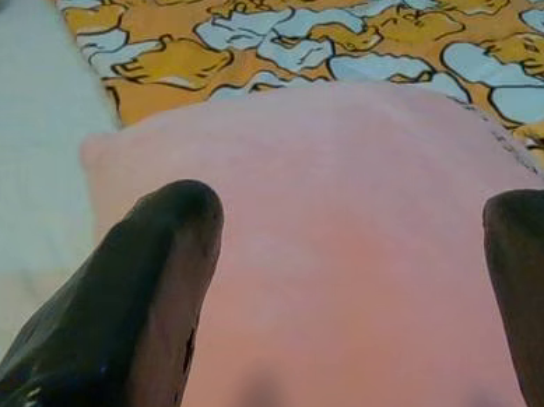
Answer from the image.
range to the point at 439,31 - 78.2 cm.
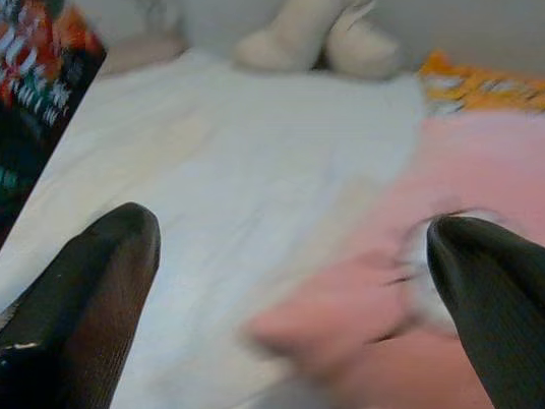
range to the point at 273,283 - 39.6 cm.
